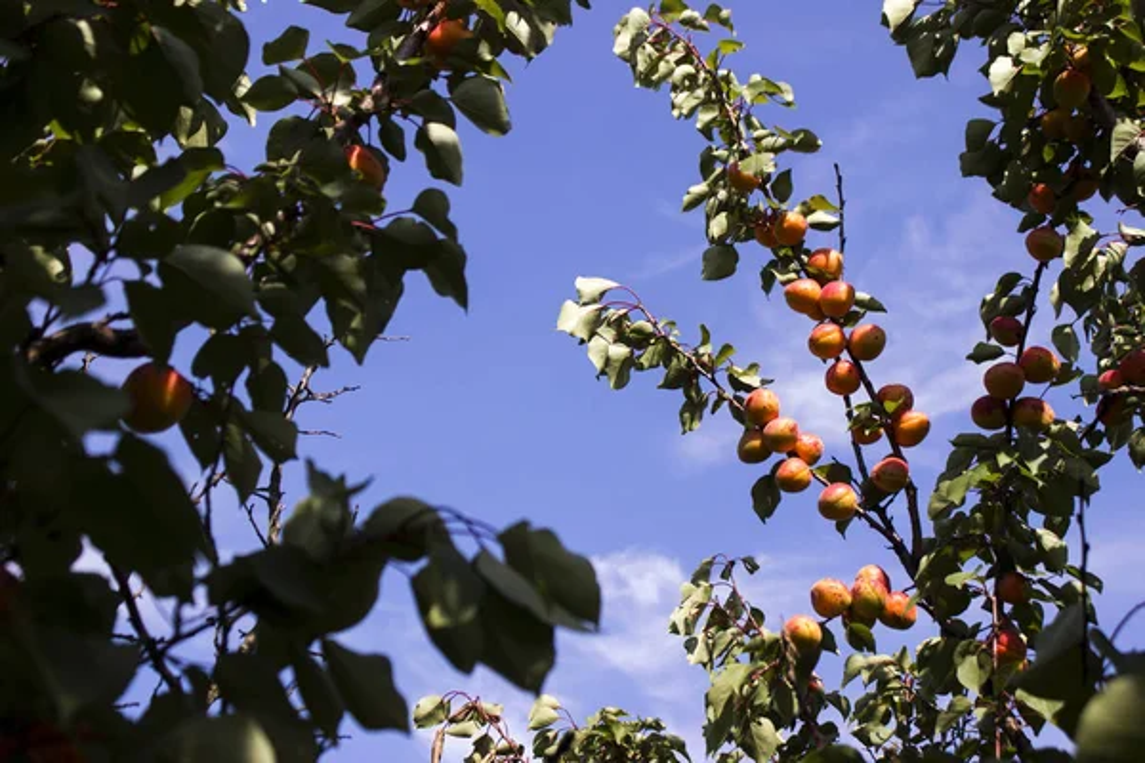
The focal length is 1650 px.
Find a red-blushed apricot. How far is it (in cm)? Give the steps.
Location: (155, 397)
Opposite edges: (136, 430), (172, 369)
Size in the image = √((172 - 136)² + (430 - 369)²) = 71 px
Physical size ≈ 4.5 cm
Distance from the camera = focal length × physical size / size in the image = 1650 × 4.5 / 71 = 104.6 cm
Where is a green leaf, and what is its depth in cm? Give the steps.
Location: (367, 687)
Opposite edges: (325, 639), (407, 731)
Size in the image = √((407 - 325)² + (731 - 639)²) = 123 px
Physical size ≈ 7.0 cm
Distance from the camera = focal length × physical size / size in the image = 1650 × 7.0 / 123 = 93.9 cm
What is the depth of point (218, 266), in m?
0.963
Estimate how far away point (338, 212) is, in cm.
112.6
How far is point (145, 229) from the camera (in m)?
1.016
